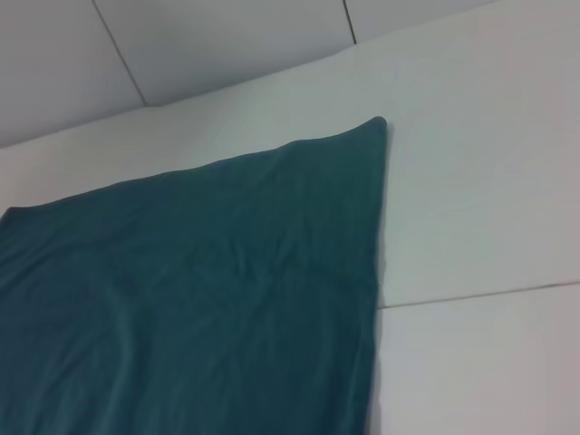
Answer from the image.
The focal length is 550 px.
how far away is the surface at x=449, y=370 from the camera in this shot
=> ~12.6 in.
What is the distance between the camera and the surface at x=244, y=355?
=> ~15.1 in.
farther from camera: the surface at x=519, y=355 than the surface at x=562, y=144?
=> No.
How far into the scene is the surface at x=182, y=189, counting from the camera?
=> ~25.4 in.
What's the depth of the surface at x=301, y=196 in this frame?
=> ~21.2 in.
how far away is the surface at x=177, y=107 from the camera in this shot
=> ~37.0 in.
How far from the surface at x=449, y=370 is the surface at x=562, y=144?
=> ~9.8 in.
